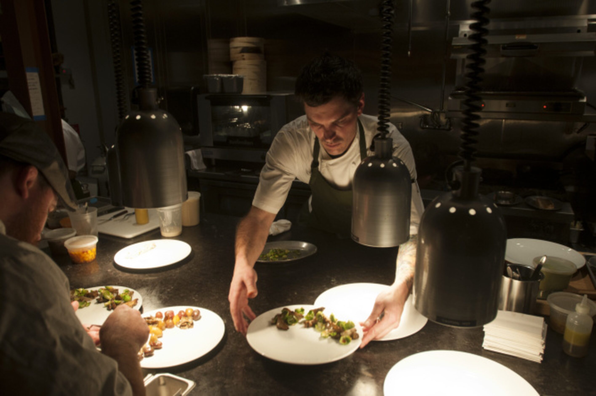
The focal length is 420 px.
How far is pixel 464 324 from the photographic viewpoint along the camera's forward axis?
0.78 metres

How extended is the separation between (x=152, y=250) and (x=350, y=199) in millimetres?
1114

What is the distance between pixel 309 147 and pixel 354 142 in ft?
0.85

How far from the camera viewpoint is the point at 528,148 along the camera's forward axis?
12.3 ft

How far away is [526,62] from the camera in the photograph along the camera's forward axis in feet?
11.5

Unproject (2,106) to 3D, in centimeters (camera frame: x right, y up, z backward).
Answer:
(-208, 64, -296)

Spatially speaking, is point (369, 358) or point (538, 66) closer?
point (369, 358)

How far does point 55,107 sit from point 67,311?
267cm

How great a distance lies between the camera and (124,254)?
213 cm

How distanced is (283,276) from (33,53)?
243 cm

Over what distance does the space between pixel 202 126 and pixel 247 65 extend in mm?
816

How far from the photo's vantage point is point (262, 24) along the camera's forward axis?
15.9 ft

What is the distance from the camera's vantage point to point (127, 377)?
1131 millimetres

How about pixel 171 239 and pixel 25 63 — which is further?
pixel 25 63

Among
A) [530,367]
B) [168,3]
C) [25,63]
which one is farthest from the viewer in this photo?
[168,3]

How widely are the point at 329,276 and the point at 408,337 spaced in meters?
0.53

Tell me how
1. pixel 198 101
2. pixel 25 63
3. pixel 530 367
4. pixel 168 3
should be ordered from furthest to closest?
pixel 168 3
pixel 198 101
pixel 25 63
pixel 530 367

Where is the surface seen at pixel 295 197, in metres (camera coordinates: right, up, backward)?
(-0.02, 0.01, -3.92)

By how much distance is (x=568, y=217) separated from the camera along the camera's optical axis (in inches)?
121

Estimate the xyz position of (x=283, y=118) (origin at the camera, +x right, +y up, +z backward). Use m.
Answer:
(-0.13, 0.73, -3.90)

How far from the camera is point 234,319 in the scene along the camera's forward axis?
1.50 meters

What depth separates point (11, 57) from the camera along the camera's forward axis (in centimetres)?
287

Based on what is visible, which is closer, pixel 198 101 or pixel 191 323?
pixel 191 323
